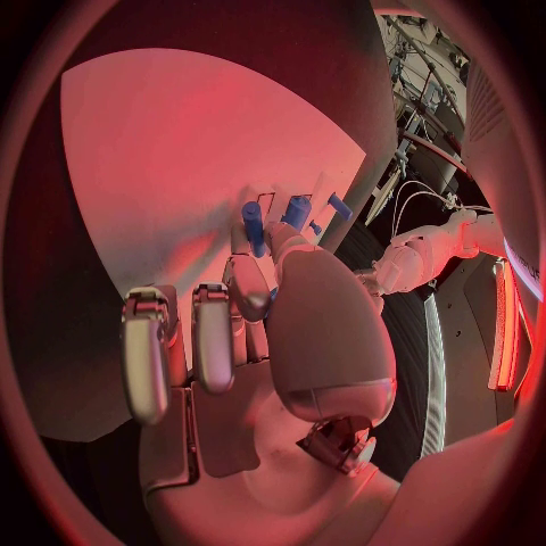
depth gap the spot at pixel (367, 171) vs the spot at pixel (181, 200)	243 mm
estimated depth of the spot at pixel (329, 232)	414 mm
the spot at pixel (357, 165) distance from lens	245 mm
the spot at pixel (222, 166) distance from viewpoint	89 mm
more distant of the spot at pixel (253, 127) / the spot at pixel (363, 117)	the spot at pixel (363, 117)
